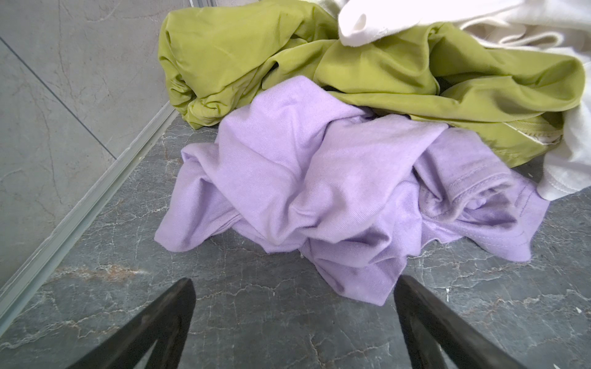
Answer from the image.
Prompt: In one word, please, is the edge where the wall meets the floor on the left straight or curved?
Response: Straight

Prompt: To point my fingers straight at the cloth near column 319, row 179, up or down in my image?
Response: up

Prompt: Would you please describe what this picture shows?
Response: Crumpled purple, olive-green and white fabric items lie on a dark grey floor beside a grey wall, with two dark gripper fingers at the bottom of the view.

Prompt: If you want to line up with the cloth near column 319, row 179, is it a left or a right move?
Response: right

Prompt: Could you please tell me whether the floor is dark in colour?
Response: Yes, the floor is dark grey.

